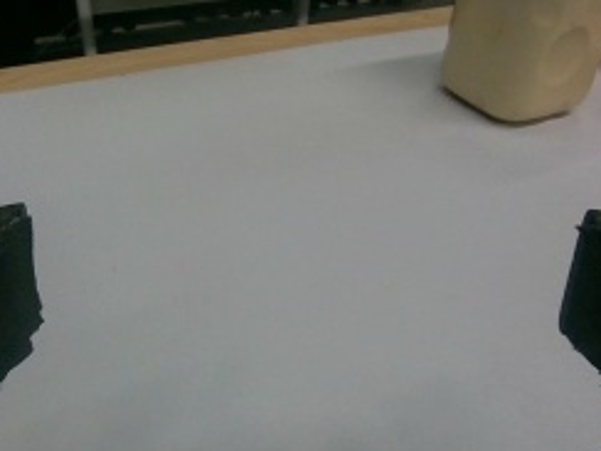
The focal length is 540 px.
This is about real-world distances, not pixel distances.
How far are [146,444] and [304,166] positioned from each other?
0.613ft

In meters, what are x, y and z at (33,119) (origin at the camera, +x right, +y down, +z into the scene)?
(-0.178, -0.070, 0.337)

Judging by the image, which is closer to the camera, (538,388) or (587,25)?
(538,388)

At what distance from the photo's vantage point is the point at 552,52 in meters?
0.342

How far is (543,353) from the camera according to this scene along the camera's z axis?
227mm

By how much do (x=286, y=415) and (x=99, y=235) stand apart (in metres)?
0.130

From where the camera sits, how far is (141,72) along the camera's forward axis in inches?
15.84

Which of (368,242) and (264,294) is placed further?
(368,242)

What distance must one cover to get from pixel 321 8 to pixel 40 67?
7.105 ft

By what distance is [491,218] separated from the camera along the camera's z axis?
0.296m

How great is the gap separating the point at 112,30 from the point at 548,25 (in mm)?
1893

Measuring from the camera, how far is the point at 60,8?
1.565 m

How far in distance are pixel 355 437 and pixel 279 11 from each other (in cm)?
216.3

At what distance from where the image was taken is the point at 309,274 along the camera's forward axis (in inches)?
9.83

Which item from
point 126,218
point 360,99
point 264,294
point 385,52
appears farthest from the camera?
point 385,52

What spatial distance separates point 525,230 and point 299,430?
6.67 inches

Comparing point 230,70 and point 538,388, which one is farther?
point 230,70

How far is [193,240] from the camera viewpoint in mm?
260

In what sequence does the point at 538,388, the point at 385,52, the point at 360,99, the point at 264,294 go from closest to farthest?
1. the point at 538,388
2. the point at 264,294
3. the point at 360,99
4. the point at 385,52

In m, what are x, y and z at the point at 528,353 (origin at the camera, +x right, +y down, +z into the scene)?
(0.091, 0.051, 0.226)

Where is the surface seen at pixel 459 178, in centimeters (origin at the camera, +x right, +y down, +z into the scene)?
(9.2, -2.8, 32.3)

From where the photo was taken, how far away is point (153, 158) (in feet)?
1.028

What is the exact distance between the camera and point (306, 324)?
0.746ft
